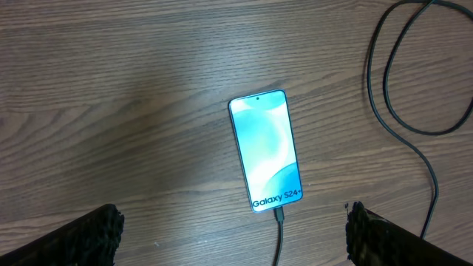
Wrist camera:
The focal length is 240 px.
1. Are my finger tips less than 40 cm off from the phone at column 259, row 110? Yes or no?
yes
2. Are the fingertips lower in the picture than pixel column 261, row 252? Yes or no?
no
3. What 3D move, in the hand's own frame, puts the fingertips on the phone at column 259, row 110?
right by 2.8 cm / down by 3.6 cm / forward by 21.7 cm
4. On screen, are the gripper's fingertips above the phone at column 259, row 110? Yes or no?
no
